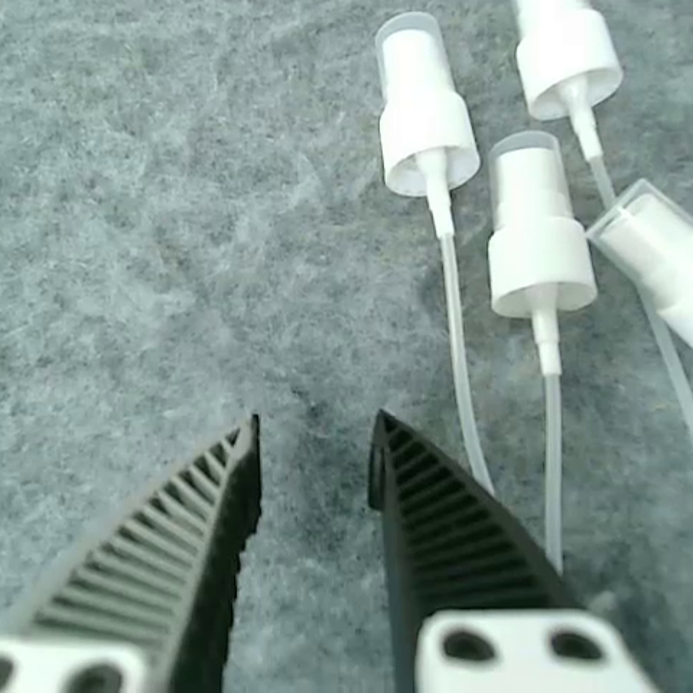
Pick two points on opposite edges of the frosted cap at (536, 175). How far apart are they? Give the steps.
True span ≈ 1.6 cm
Opposite edges: (492, 183), (563, 171)
Span in the image = √((563 − 492)² + (183 − 171)²) = 72 px
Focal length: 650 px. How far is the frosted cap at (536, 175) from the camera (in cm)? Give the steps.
Distance from the camera = focal length × true span / span in the image = 650 × 1.6 / 72 = 14.4 cm
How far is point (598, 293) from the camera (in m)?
0.150
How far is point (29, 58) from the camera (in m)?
0.176
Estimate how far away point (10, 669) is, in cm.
7.0
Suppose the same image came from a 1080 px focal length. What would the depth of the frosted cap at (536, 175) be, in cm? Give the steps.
Distance from the camera = focal length × true span / span in the image = 1080 × 1.6 / 72 = 24.0 cm
